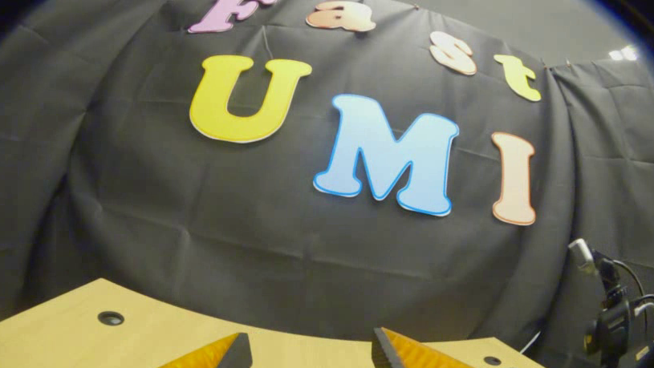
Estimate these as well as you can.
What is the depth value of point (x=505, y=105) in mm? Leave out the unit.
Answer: 855
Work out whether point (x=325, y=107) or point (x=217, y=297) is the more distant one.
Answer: point (x=325, y=107)
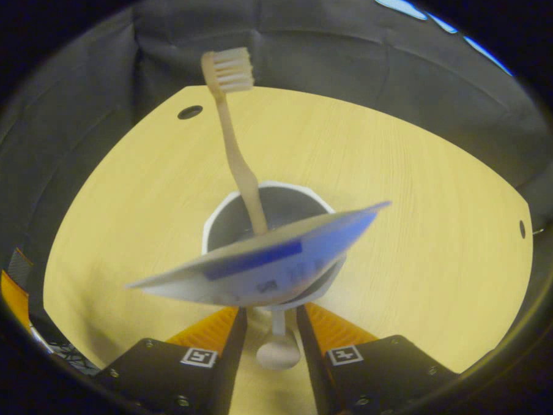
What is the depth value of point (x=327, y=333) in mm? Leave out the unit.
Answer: 88
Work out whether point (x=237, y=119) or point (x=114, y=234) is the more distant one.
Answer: point (x=237, y=119)
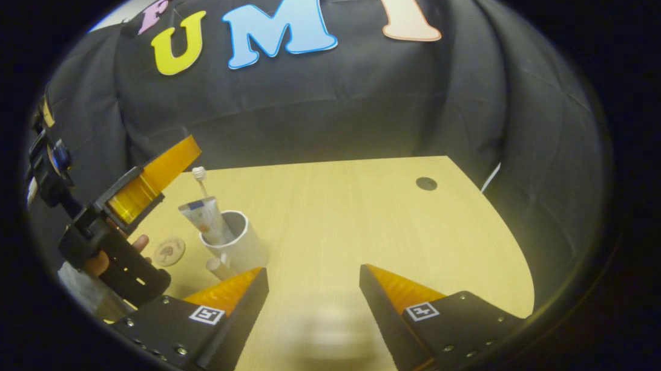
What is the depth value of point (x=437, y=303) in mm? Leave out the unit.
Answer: 71
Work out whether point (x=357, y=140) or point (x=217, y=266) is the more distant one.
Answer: point (x=357, y=140)
